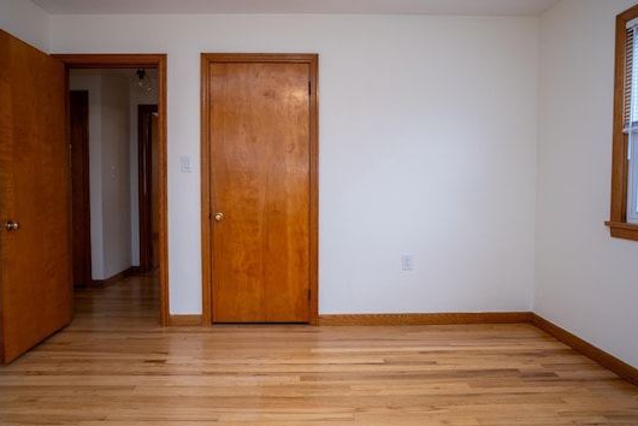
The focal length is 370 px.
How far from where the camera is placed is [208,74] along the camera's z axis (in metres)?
2.80

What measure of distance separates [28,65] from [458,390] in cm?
334

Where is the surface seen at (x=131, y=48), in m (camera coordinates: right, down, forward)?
(-1.47, -1.29, 2.76)

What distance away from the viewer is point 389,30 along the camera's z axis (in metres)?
2.86

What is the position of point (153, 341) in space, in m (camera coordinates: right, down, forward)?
(-1.21, 0.93, 2.65)

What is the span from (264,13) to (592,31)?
228cm

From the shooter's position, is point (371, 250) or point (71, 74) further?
point (71, 74)

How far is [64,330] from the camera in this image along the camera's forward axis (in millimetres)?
2801

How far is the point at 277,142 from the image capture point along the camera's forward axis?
286 cm

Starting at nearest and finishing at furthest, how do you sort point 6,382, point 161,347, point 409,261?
point 6,382 → point 161,347 → point 409,261

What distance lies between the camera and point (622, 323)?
7.48 ft

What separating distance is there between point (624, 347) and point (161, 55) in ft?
12.0

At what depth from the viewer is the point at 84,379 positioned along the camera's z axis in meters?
2.11

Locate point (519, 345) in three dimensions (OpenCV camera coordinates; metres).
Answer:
(1.41, 0.93, 2.68)

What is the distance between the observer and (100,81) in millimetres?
3831

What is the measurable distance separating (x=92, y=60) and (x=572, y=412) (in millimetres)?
3835

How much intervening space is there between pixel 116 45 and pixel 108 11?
9.5 inches

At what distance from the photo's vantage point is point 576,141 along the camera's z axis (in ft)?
8.56

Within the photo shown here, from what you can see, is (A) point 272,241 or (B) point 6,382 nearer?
(B) point 6,382

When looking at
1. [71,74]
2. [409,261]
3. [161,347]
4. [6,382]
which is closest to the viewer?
[6,382]

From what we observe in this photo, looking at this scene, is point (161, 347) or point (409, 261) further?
point (409, 261)

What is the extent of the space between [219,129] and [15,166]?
52.8 inches

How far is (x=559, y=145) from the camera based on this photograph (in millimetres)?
2769
